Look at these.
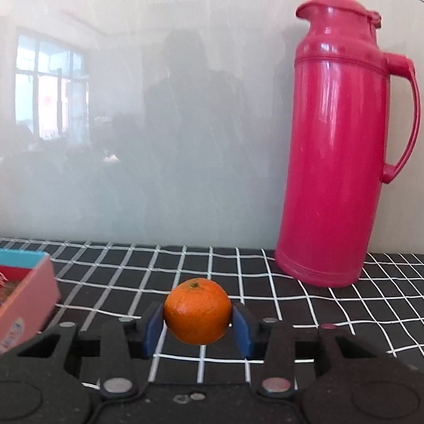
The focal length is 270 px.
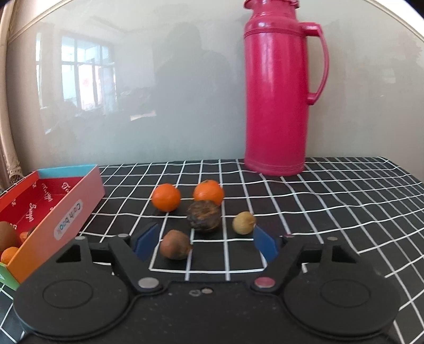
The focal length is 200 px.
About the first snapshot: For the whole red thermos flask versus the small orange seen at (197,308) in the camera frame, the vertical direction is up.
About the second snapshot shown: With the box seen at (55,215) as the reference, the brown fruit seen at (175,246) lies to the right in the picture.
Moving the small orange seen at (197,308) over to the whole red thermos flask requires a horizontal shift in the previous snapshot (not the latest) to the right.
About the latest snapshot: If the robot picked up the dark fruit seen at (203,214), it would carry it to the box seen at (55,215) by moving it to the left in the frame.
